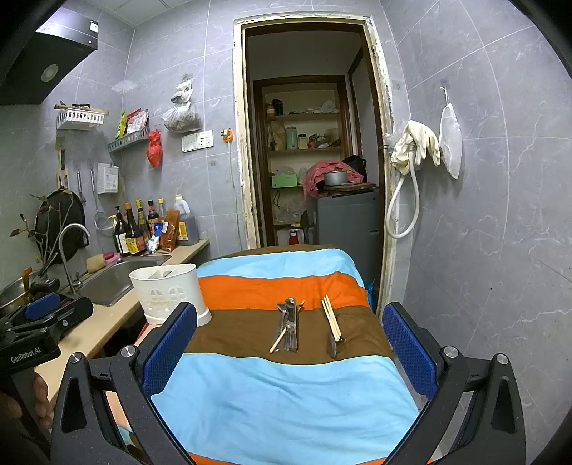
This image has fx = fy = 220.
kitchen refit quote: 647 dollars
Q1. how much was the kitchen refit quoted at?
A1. 647 dollars

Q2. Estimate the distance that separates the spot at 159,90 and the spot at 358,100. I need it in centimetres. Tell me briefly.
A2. Around 166.7 centimetres.

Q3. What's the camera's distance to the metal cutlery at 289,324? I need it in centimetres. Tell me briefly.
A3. Estimated at 41.6 centimetres.

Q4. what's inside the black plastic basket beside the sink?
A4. the basket by the sink is actually white, and its contents can't be seen from here.

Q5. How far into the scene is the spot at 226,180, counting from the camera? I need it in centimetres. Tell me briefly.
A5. Approximately 100.2 centimetres.

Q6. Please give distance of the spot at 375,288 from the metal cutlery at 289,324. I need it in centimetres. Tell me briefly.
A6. That's roughly 112.3 centimetres.

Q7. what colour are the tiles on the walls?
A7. grey

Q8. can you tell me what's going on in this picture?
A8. a gripper is facing a table with utensils on a striped cloth in a tiled kitchen, with a sink and bottles on the left and a doorway behind.

